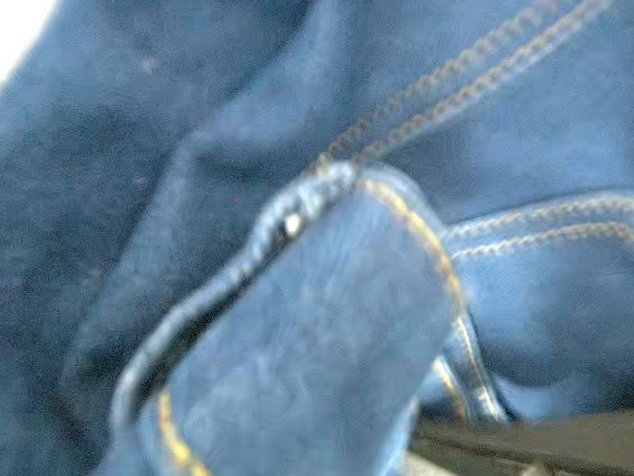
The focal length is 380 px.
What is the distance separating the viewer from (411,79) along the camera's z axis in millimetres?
79

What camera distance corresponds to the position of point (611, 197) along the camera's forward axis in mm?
85

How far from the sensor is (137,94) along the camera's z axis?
0.280 feet

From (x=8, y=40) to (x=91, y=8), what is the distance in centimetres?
2.5

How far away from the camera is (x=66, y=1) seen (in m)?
0.09

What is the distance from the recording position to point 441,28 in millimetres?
75

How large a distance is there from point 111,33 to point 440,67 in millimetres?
62

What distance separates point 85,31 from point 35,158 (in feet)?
0.08

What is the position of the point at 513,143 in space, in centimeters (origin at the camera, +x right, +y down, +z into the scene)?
(4.6, -2.1, 8.4)

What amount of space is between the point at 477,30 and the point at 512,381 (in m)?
0.10

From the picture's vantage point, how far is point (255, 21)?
0.08m

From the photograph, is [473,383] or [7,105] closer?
[7,105]

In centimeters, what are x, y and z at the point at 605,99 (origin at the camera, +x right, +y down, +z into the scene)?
(6.4, -2.9, 7.5)

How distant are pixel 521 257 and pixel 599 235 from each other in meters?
0.02

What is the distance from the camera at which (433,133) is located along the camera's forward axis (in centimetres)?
8.4

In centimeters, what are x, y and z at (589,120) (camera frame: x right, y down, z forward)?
(6.2, -2.5, 7.7)

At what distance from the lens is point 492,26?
73 millimetres

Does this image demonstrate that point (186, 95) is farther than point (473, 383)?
No

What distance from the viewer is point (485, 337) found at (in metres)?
0.11

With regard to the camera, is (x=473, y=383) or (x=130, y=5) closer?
(x=130, y=5)

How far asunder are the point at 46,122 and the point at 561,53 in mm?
101
